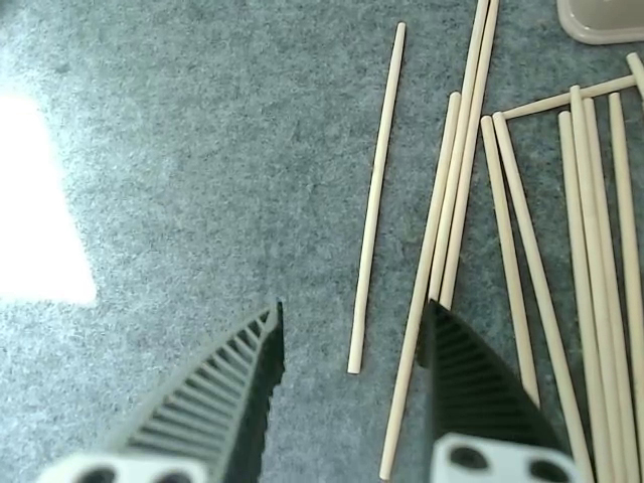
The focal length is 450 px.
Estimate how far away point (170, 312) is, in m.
0.241
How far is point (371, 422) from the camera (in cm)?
21.2
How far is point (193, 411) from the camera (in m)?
0.087
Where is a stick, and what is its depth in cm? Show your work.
Position in the image: (396, 55)
Opposite edges: (352, 373), (398, 24)
Span in the image = √((398 − 352)² + (373 − 24)²) = 352 px
Physical span ≈ 19.3 cm
Distance from the camera = focal length × physical span / span in the image = 450 × 19.3 / 352 = 24.7 cm
